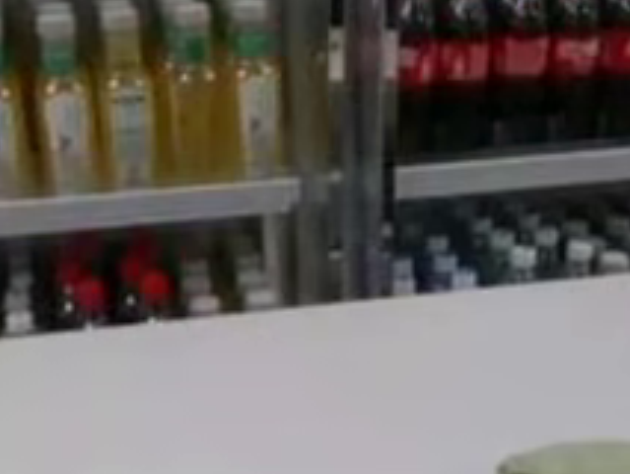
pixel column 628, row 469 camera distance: 0.404 metres
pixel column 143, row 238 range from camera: 1.281 metres
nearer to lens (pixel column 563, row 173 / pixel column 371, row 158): Pixel column 371, row 158
